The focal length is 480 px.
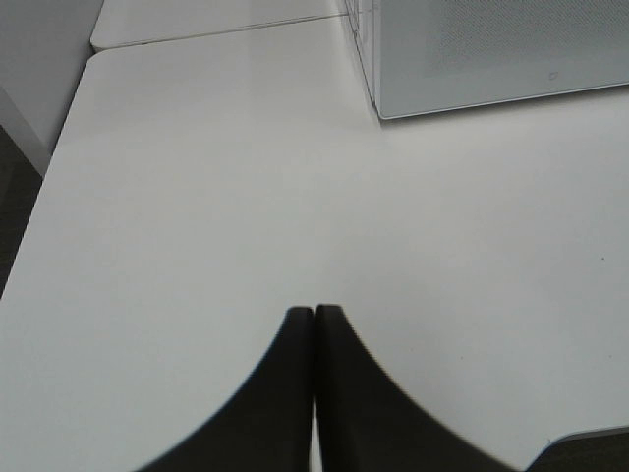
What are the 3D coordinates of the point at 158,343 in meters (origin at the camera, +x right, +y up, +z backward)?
(-0.126, -0.105, -0.398)

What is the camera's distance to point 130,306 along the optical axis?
16.72 inches

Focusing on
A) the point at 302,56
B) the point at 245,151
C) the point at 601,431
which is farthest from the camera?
the point at 302,56

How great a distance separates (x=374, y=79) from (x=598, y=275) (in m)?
0.272

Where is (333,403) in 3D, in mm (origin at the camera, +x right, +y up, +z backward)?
(3, -31, -79)

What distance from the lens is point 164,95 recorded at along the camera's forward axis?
2.060 feet

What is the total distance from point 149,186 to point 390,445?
1.632ft

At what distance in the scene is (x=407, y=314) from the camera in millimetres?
388

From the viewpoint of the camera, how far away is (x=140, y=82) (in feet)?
2.152

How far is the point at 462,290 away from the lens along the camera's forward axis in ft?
1.298

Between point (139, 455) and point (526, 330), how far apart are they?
295mm

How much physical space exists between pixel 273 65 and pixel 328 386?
60.7 centimetres

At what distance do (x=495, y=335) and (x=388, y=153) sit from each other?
21.7 cm

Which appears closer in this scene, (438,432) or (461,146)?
(438,432)

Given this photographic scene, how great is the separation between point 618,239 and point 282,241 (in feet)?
0.940

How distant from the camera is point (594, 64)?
1.594ft

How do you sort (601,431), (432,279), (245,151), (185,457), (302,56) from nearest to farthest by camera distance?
(185,457)
(601,431)
(432,279)
(245,151)
(302,56)

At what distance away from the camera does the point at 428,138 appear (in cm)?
51.5

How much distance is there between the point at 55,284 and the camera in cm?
45.0

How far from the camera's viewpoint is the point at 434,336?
37.3 cm

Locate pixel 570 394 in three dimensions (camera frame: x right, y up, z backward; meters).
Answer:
(0.176, -0.123, -0.335)

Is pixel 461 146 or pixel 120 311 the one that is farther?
pixel 461 146

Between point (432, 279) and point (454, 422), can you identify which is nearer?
point (454, 422)
